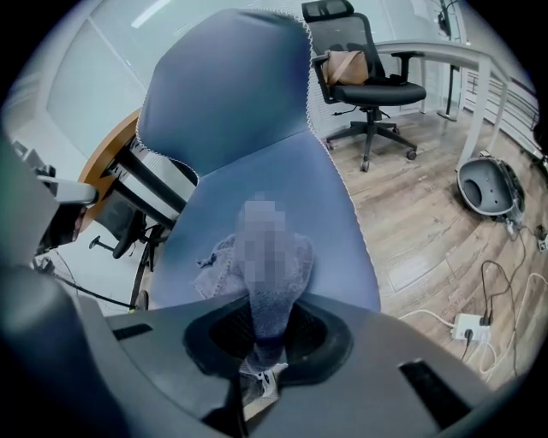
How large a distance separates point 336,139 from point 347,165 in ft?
0.951

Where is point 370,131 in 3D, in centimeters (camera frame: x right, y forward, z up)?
(61.2, 60.7, 59.1)

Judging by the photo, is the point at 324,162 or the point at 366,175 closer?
the point at 324,162

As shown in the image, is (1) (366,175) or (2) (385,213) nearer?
(2) (385,213)

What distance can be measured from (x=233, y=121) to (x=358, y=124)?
1073 mm

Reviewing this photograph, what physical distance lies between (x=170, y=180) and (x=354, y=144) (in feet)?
5.623

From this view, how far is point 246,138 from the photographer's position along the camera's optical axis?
0.882 ft

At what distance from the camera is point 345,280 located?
95mm

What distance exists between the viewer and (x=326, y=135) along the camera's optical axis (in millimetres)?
1011

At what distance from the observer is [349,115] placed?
82.4cm

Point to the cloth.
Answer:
[257, 265]

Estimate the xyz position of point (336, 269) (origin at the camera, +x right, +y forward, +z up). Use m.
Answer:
(0.054, 0.103, -0.040)

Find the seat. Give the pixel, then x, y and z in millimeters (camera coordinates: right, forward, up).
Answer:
(282, 188), at (13, 188, 52)

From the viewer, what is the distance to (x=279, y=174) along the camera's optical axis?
21.0 cm

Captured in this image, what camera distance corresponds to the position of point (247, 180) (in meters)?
0.243

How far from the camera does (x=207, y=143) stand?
0.275 metres

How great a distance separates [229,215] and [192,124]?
0.251 metres

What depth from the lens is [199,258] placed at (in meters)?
0.181

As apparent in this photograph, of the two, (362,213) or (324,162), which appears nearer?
(324,162)
